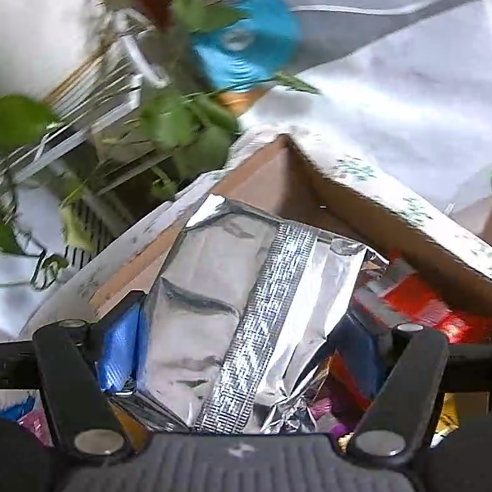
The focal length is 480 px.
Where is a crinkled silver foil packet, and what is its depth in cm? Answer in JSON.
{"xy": [245, 303], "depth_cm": 12.1}
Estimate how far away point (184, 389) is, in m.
0.111
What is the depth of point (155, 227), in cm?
50.7
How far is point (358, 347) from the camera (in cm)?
10.7
